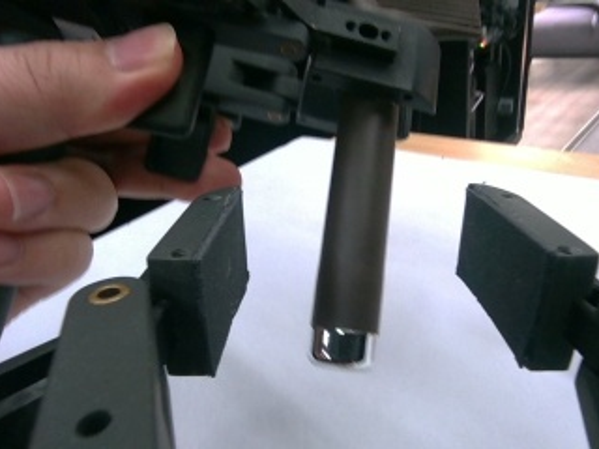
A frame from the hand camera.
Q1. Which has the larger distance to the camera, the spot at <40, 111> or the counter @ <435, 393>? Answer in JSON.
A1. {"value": "counter @ <435, 393>"}

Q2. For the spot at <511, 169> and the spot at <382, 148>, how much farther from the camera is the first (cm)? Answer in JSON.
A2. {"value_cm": 26.0}

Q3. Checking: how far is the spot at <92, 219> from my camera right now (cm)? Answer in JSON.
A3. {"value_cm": 9.9}

